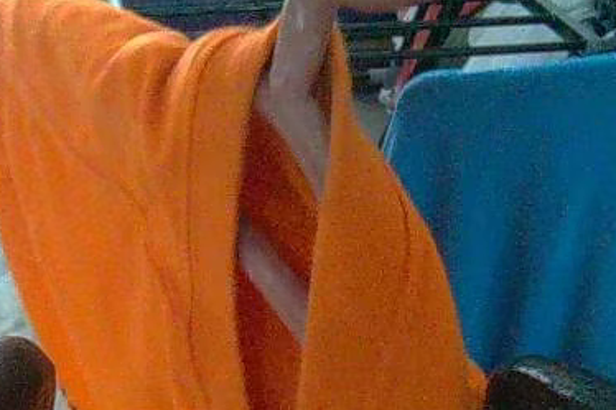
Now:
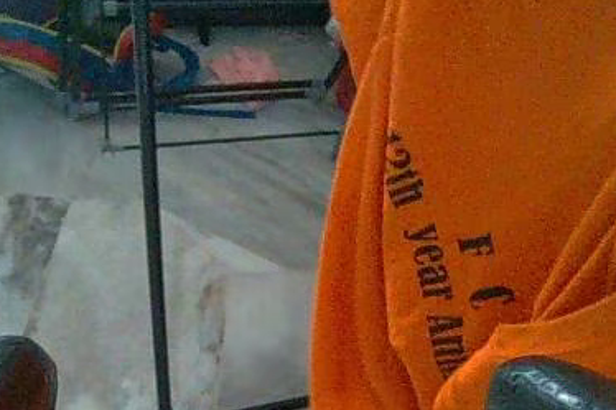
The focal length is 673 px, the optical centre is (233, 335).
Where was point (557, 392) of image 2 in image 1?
on the gripper
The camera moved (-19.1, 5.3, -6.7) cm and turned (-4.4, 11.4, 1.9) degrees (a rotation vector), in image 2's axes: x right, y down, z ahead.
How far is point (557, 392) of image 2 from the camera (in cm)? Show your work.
Same point in image 1: it moves with the camera, so can't triangulate
Depth ≈ 8.7 cm
